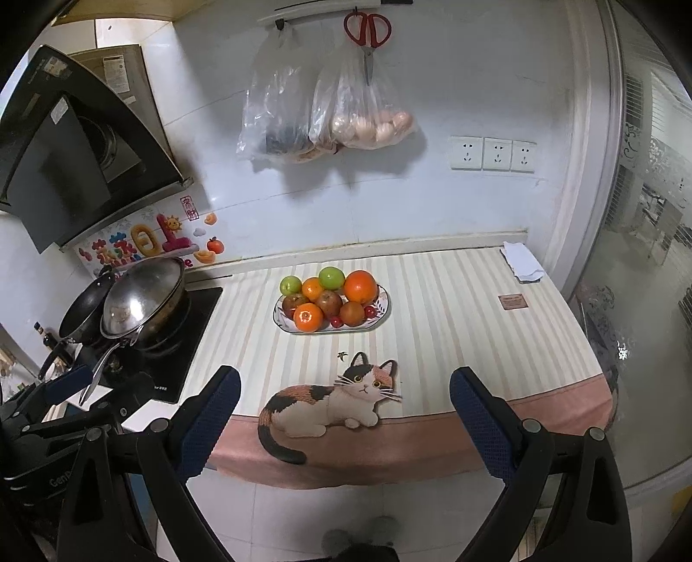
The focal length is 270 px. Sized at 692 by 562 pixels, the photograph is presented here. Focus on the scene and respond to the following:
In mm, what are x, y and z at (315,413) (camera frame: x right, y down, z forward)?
(-52, 226, 468)

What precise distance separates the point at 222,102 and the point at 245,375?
0.645m

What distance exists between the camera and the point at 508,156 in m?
0.536

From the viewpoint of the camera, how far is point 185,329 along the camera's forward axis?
0.679m

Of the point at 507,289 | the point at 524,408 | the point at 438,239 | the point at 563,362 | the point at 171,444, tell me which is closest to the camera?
the point at 171,444

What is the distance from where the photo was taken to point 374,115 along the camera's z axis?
1.475ft

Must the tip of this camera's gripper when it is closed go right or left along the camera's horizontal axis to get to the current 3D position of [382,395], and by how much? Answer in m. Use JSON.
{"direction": "right", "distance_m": 0.074}

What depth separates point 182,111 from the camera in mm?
464

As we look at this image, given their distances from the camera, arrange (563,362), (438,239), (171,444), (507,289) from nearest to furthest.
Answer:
(171,444) < (563,362) < (507,289) < (438,239)

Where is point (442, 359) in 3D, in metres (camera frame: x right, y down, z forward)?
(0.202, 0.135, 0.507)

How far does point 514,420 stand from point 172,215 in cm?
90.0

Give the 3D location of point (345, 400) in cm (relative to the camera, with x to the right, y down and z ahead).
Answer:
(0.5, 20.2, 48.0)

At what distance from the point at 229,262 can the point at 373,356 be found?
564 mm

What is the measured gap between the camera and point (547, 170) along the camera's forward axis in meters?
0.541

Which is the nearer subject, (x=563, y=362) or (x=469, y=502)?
(x=563, y=362)

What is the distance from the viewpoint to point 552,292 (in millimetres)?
563

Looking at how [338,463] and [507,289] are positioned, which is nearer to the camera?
[338,463]

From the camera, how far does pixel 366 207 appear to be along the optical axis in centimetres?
68.6

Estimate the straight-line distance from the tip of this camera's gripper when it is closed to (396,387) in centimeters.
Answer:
39.3

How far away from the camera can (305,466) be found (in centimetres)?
40.1

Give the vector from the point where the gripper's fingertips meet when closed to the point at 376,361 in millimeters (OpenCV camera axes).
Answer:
(68, 102, 402)

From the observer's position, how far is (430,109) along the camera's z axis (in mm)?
484

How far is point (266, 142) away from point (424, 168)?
385 millimetres

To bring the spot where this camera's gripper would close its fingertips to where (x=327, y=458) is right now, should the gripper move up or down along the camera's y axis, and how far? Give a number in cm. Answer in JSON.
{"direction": "down", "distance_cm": 25.0}

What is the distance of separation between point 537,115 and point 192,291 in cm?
117.1

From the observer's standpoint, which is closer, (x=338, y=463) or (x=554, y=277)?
(x=338, y=463)

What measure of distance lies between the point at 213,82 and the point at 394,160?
48.8cm
